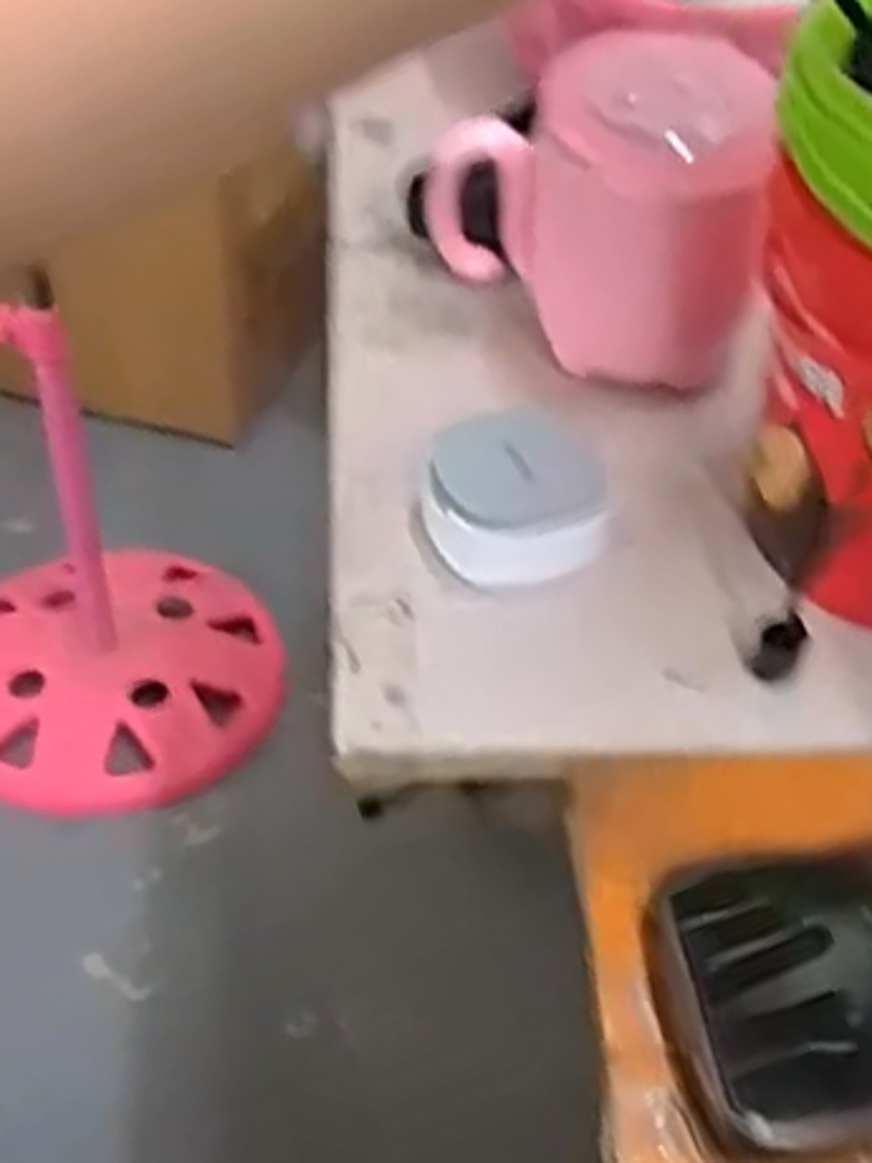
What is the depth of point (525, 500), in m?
0.480
